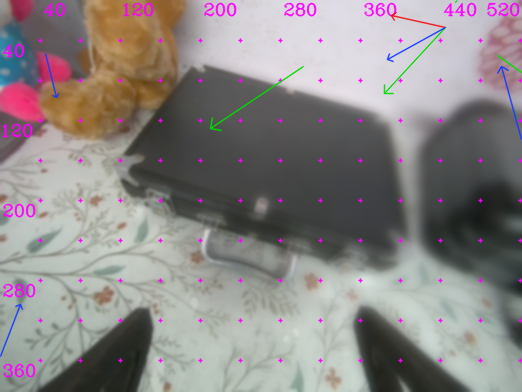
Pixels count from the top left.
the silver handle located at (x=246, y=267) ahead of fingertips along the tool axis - 10.7 cm.
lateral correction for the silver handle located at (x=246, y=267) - Left.
